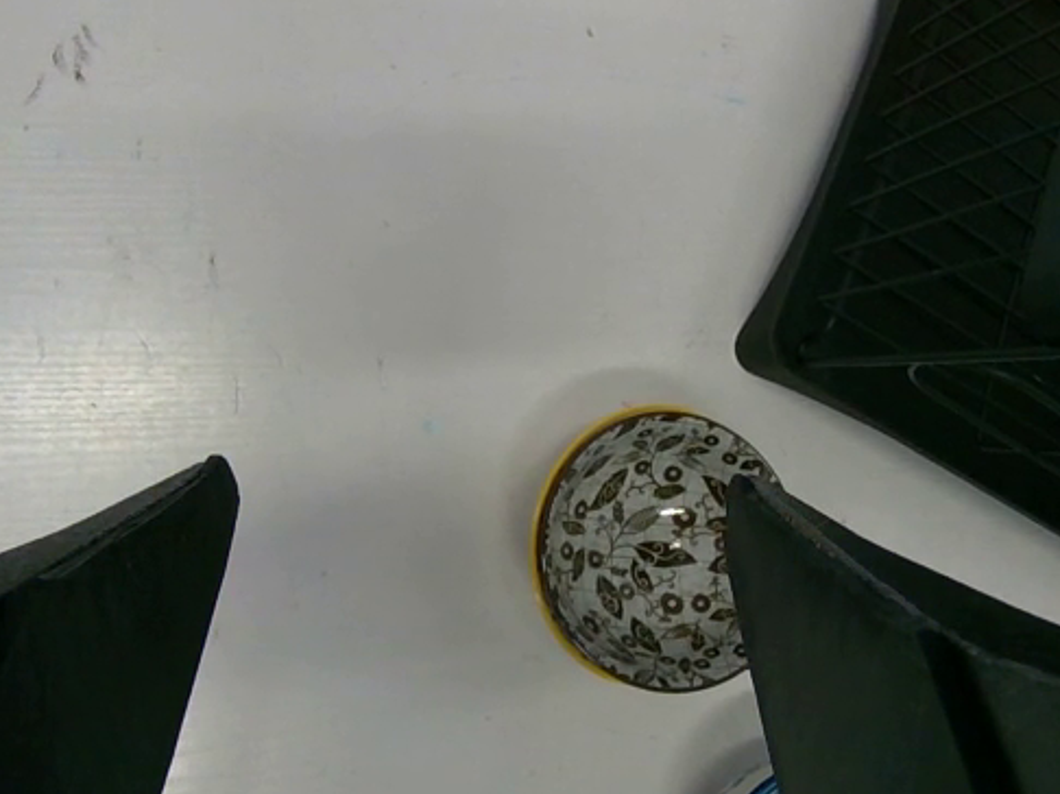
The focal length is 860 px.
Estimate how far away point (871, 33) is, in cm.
50.2
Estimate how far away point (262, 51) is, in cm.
38.9
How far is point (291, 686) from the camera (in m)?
0.374
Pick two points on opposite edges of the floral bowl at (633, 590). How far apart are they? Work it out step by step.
Real size ≈ 11.6 cm
Edge pixels: (625, 681), (670, 408)
Size in the image = √((670 - 625)² + (681 - 408)²) = 277 px
